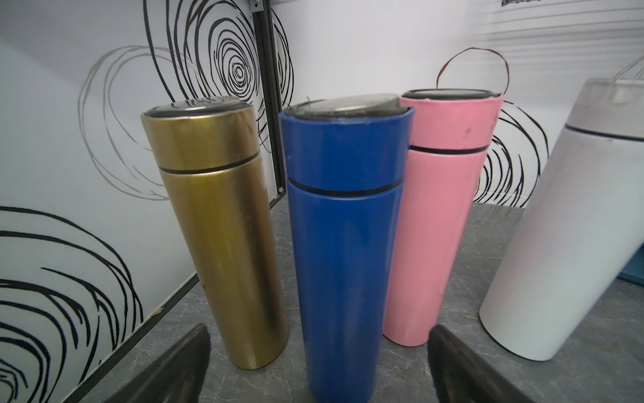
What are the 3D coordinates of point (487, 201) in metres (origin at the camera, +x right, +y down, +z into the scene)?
(0.379, -0.005, 0.508)

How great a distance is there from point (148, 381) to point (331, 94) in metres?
0.55

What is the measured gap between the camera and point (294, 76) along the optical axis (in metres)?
0.54

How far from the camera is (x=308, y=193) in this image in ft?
0.34

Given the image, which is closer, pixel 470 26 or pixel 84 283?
pixel 84 283

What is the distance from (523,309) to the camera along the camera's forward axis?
0.21 m

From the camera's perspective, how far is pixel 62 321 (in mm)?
238

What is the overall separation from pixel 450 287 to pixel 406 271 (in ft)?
0.50

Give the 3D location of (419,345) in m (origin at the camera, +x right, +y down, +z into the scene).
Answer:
(0.103, 0.138, 0.233)

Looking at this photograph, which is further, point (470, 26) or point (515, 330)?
point (470, 26)

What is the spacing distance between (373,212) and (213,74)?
0.41m

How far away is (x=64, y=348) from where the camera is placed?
0.788 ft

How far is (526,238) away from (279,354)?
25.3cm

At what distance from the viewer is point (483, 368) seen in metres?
0.07

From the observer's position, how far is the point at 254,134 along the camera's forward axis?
0.15 m

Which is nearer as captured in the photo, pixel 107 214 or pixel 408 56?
pixel 107 214

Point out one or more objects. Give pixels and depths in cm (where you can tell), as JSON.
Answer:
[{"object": "blue thermos", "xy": [345, 244], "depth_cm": 10.9}, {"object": "tabletop", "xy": [592, 380]}, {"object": "gold thermos", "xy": [223, 226], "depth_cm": 14.4}, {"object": "pink thermos", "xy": [442, 226], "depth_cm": 16.6}]

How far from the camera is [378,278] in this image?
126 millimetres
